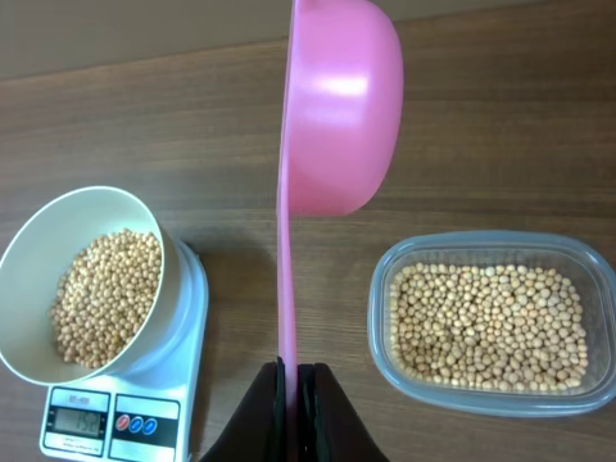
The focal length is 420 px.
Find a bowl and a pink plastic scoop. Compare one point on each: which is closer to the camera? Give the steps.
Bowl: pixel (471, 248), depth: about 30.5 cm
Pink plastic scoop: pixel (345, 71), depth: about 11.0 cm
Compare the depths: 11.0 < 30.5
Answer: pink plastic scoop
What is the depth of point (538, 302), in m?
0.31
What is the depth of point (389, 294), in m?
0.32
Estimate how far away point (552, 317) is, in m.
0.30
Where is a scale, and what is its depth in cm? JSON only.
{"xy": [117, 417], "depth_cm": 37.4}
